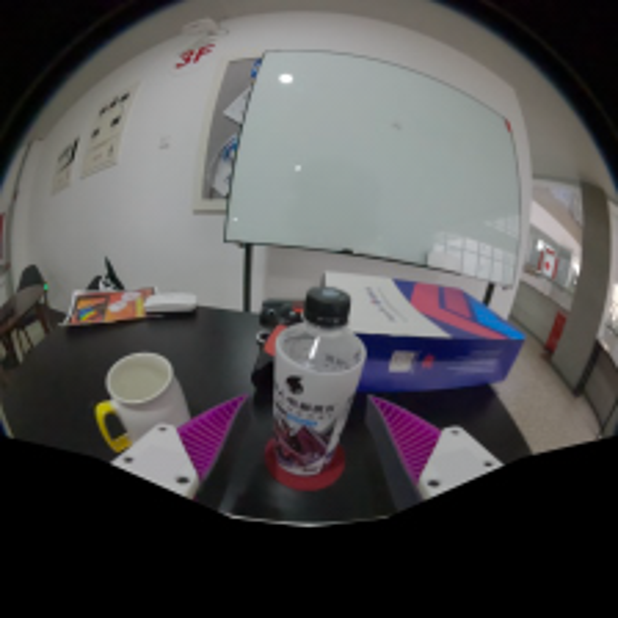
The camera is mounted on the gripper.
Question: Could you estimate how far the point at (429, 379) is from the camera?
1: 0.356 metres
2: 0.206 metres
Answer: 1

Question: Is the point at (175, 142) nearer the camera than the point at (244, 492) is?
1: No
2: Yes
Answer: 1

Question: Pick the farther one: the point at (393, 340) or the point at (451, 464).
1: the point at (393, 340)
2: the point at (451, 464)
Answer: 1

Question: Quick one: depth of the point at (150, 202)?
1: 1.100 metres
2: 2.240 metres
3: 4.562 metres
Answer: 1

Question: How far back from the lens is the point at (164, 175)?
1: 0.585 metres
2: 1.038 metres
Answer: 2

